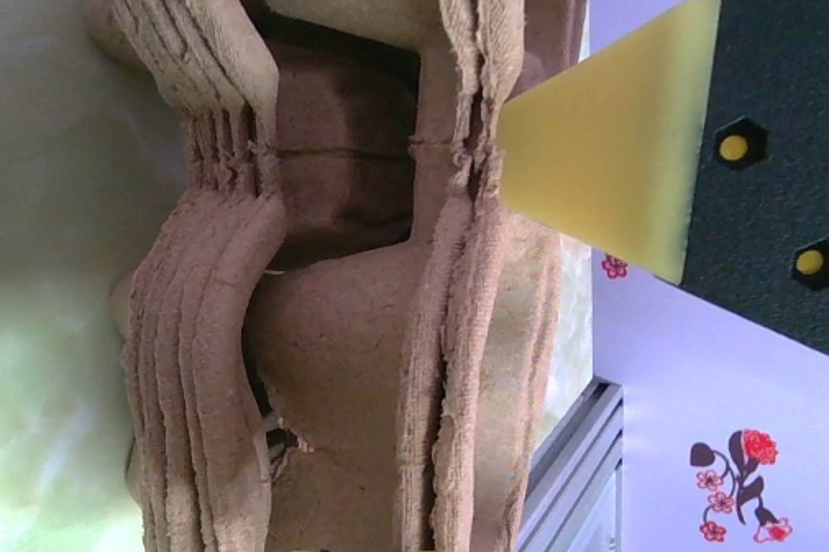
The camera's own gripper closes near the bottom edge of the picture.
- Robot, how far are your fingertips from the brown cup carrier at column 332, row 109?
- roughly 7.7 cm
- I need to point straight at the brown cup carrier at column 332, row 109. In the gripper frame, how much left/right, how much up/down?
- left 0.7 cm, up 5.1 cm
